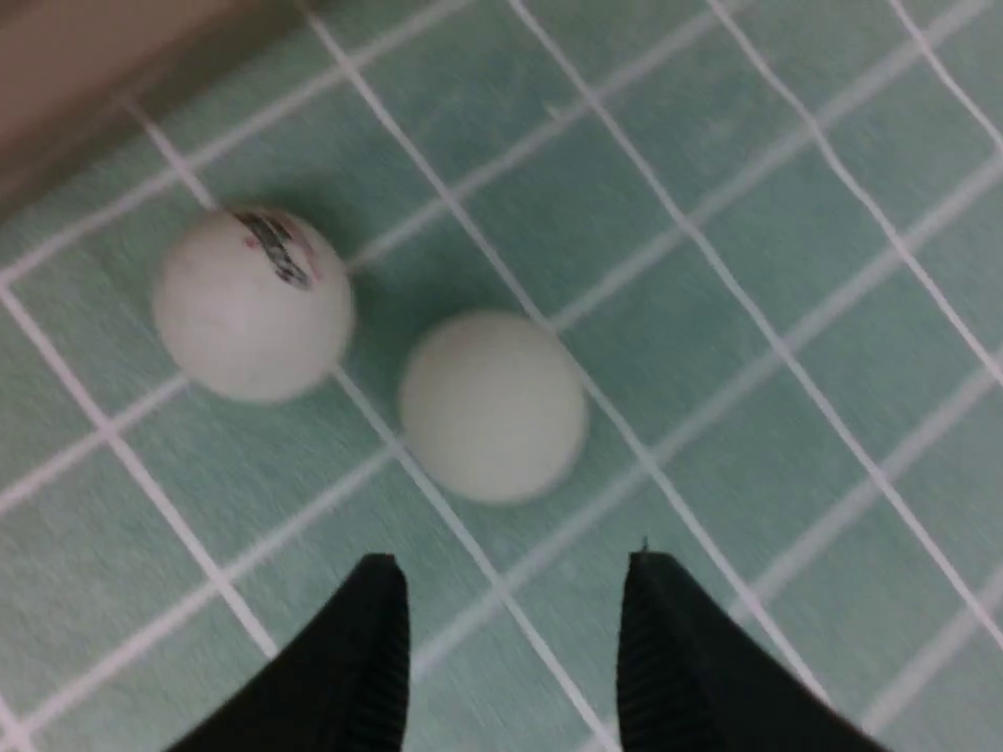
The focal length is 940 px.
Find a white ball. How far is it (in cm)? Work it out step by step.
Pixel: (491, 388)
Edge pixels: (462, 316), (523, 500)
Size in the image = sqrt((523 - 462)^2 + (500 - 316)^2) = 194 px
Real size ≈ 4.2 cm
Distance from the camera = focal length * real size / size in the image = 940 * 4.2 / 194 = 20.4 cm
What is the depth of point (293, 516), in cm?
20.6
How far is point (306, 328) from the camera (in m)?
0.185
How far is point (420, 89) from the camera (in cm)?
23.7
